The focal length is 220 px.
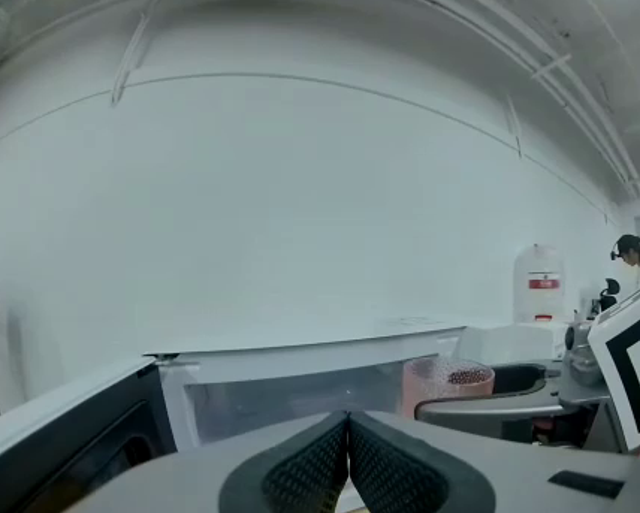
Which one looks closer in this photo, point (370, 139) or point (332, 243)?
point (332, 243)

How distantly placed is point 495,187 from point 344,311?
1.265m

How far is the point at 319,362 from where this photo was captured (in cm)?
18.7

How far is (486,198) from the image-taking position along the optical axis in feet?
3.848

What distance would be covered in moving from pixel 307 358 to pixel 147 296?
2.874ft

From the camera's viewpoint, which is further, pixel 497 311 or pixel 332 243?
pixel 497 311

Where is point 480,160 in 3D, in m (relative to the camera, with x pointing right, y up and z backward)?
(0.983, 0.649, -1.215)

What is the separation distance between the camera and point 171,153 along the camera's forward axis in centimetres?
86.6

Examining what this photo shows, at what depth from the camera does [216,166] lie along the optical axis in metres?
0.893

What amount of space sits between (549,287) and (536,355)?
15.96 inches

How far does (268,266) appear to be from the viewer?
870 mm

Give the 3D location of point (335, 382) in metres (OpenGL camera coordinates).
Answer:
(0.031, -0.278, -0.449)

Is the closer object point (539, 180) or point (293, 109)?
point (293, 109)

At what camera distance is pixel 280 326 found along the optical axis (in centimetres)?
84.1

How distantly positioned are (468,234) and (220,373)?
1309 millimetres

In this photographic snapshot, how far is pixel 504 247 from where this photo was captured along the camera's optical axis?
1.154 m

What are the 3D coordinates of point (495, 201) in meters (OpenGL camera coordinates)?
(1.077, 0.394, -1.192)

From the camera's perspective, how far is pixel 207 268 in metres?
0.825

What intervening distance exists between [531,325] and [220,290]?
1645mm

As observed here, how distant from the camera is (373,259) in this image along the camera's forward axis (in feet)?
3.141

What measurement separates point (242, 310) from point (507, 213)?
162.7 cm

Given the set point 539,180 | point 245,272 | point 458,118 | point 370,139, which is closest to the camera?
point 245,272

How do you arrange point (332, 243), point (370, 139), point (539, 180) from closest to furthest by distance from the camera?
1. point (332, 243)
2. point (370, 139)
3. point (539, 180)
